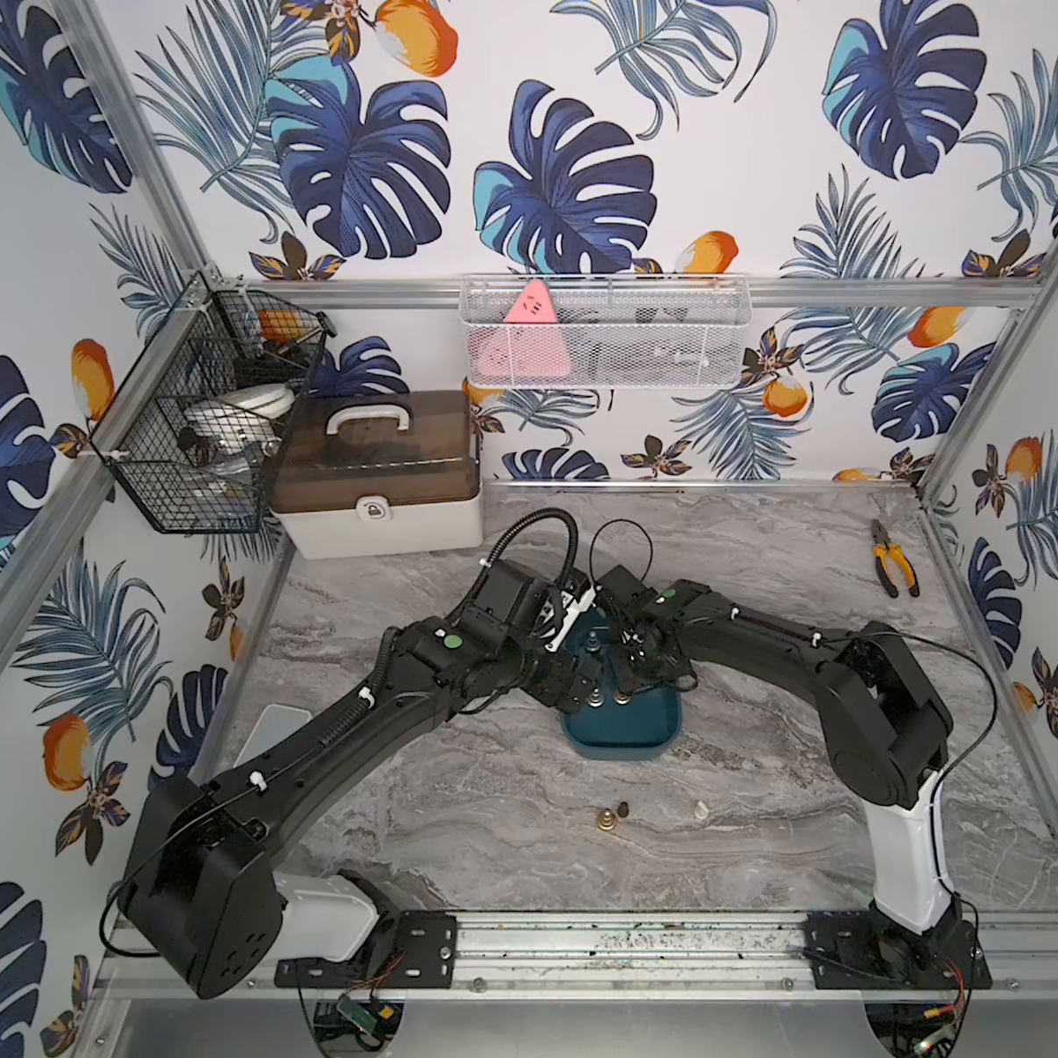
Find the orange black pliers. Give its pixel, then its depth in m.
(886, 553), 1.135 m
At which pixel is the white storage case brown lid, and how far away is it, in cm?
(371, 473), 104.1 cm
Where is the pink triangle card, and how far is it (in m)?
(531, 331), 0.942 m
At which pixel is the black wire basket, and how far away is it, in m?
(192, 433), 0.853 m
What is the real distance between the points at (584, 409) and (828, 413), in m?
0.426
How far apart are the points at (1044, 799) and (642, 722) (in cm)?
55.9
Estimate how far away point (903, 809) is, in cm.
54.5
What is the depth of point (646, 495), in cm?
123.2
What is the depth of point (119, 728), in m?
0.789
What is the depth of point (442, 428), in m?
1.039
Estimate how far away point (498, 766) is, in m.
0.903
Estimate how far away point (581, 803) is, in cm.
87.5
